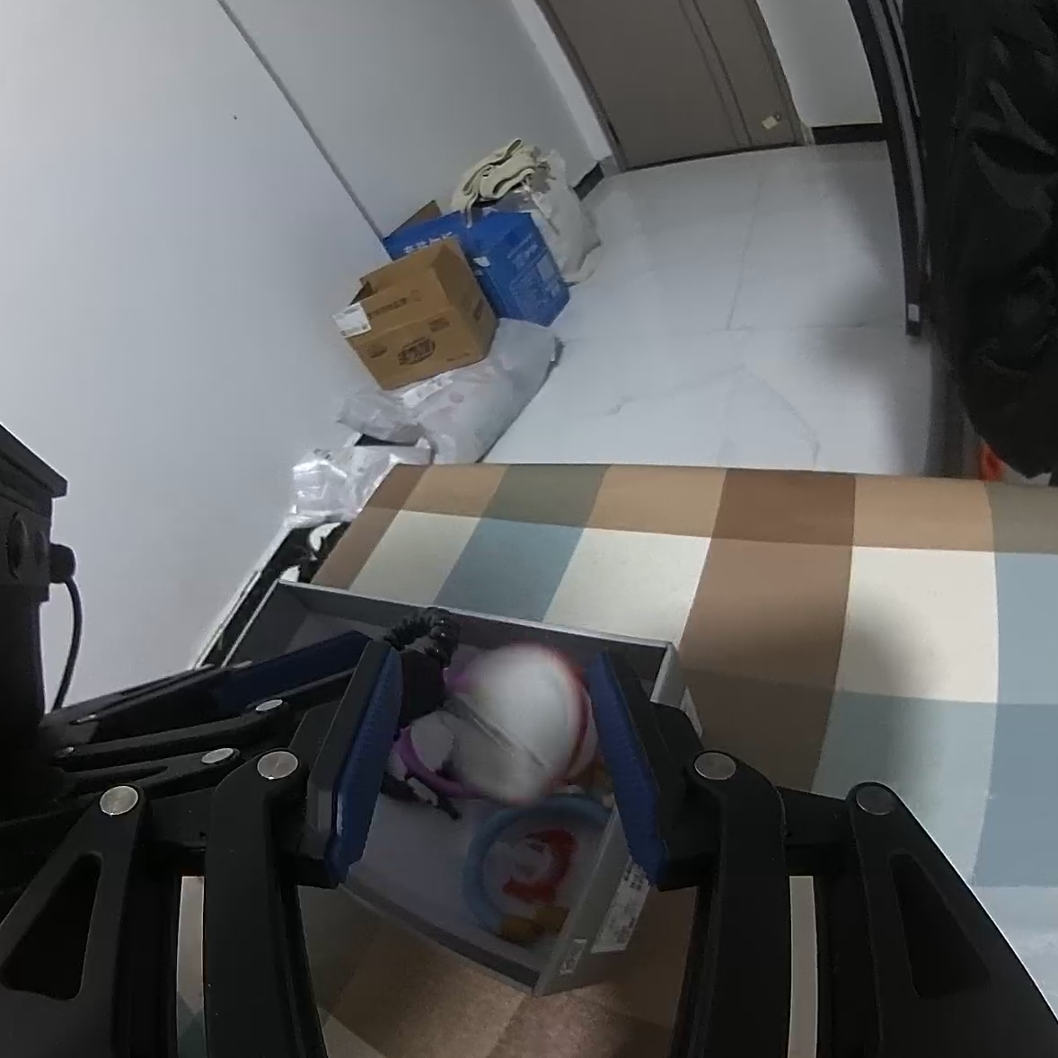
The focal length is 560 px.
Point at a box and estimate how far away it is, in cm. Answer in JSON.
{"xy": [418, 318], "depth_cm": 103.0}
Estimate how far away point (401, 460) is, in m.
1.083
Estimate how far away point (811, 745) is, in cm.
15.1
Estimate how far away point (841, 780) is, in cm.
13.7
